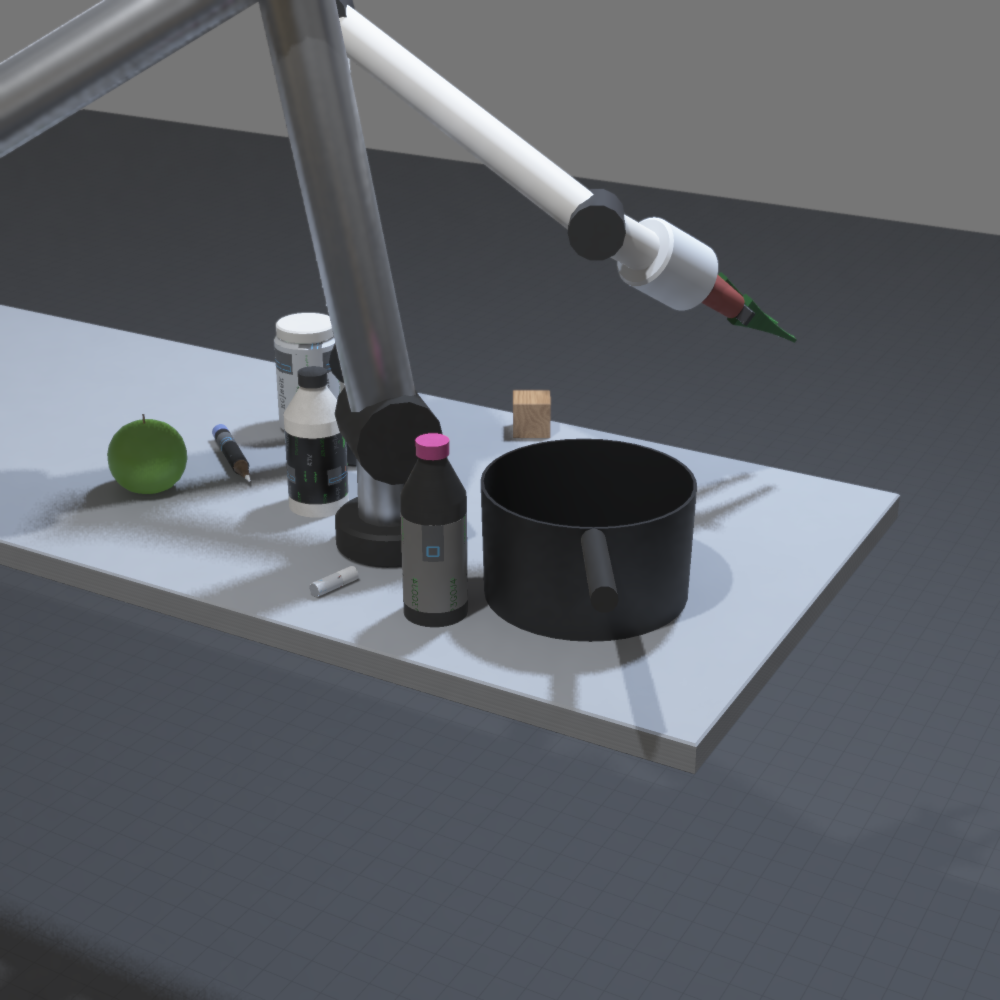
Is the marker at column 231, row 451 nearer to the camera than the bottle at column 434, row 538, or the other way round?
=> The bottle
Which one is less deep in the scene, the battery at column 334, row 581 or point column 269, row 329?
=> The battery at column 334, row 581
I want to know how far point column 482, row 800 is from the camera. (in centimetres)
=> About 279cm
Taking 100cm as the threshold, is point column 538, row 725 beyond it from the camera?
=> Yes
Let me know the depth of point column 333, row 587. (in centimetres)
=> About 160cm
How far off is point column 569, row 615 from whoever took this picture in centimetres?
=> About 151cm
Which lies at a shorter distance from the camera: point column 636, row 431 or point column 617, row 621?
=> Point column 617, row 621
